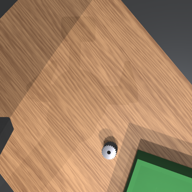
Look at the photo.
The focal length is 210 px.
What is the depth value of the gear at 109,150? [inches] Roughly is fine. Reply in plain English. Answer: I'd say 13 inches.
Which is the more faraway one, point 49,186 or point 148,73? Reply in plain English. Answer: Point 49,186 lies farther out.
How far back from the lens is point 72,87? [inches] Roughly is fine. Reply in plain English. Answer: 14 inches from the camera.
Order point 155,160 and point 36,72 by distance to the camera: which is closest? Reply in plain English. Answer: Point 155,160 is nearer the lens.
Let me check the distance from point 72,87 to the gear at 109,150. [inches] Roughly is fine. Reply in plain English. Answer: I get 5 inches.
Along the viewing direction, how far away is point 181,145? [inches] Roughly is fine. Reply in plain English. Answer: I'd estimate 13 inches.
